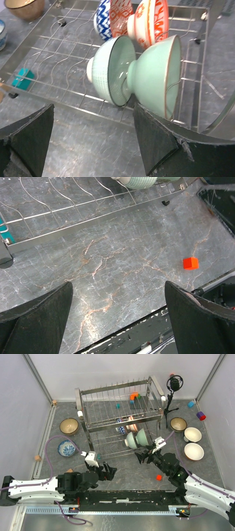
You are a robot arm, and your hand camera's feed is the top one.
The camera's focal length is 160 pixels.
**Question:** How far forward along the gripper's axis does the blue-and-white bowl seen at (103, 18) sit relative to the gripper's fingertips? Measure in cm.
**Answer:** 19.4 cm

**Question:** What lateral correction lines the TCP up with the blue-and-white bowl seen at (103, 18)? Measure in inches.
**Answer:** 0.6 in to the right

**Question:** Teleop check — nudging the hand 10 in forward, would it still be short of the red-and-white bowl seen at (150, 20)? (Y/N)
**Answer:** N

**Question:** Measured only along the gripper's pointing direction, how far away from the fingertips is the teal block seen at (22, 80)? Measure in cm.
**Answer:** 16.7 cm

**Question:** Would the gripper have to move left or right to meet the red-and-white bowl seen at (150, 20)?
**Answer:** Right

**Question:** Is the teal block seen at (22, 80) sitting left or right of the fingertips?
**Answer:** Left

